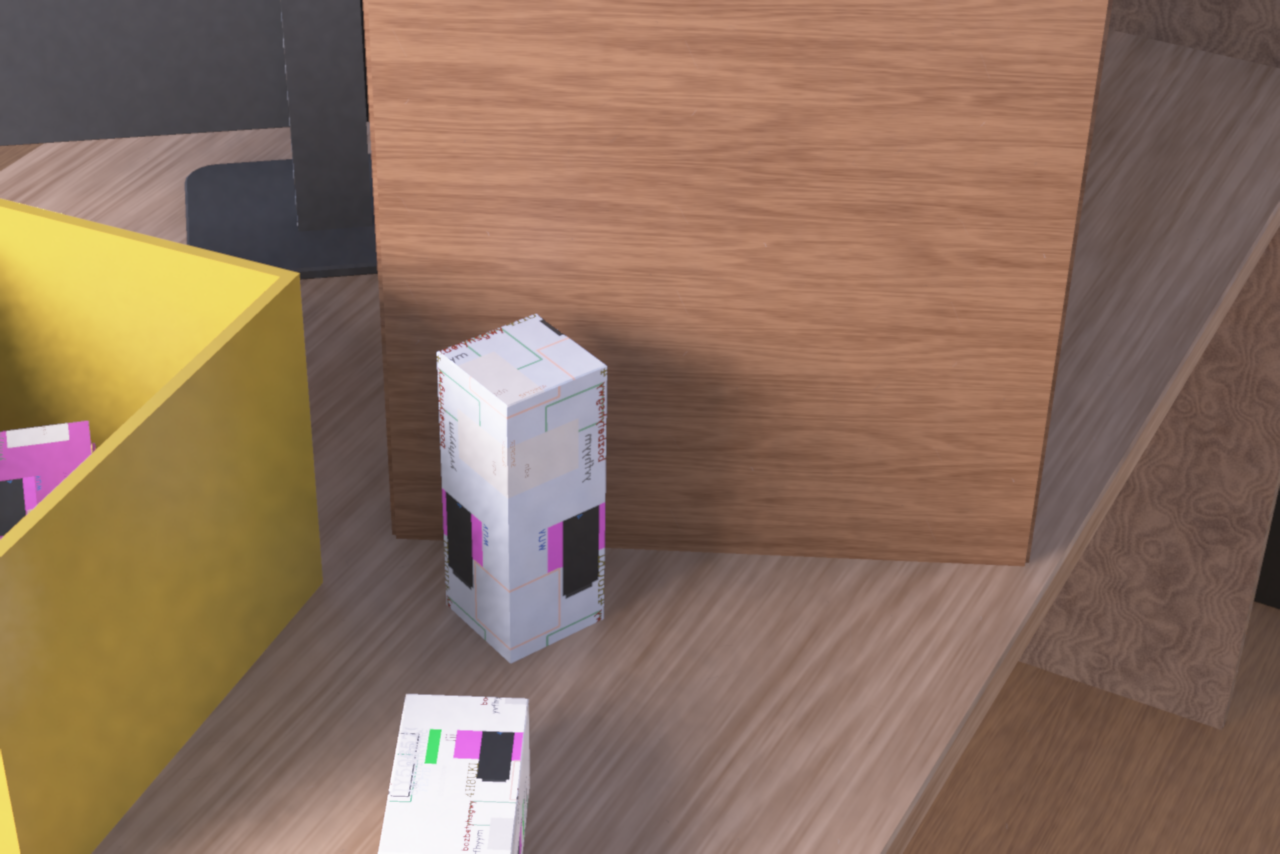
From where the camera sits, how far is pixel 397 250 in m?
1.321

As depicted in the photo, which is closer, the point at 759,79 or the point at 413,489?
the point at 759,79

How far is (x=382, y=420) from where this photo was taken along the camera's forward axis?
1546mm

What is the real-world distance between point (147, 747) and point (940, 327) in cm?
50.3

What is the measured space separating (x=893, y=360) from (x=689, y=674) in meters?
0.218

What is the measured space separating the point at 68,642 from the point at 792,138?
469mm

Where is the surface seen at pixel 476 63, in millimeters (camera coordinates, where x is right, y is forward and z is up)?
(-88, 1250, 197)

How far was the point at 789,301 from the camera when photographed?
1.328 meters

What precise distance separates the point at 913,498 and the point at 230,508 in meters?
0.414

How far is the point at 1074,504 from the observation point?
4.870 feet

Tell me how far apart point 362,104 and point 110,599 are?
0.601m

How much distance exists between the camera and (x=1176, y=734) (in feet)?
7.866

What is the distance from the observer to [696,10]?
1.226 meters

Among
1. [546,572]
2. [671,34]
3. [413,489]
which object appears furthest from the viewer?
[413,489]

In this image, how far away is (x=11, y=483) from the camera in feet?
4.311

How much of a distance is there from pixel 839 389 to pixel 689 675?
0.190 m

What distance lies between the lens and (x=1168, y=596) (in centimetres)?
234.9

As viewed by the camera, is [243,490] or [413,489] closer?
[243,490]

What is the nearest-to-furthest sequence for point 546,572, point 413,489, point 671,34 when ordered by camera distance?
point 671,34, point 546,572, point 413,489

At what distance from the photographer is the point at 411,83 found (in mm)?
1259

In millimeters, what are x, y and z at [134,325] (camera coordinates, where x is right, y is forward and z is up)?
(-293, 1340, 59)

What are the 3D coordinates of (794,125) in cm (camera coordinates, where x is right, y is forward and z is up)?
(8.4, 126.3, 16.5)

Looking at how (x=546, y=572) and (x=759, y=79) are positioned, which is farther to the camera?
(x=546, y=572)
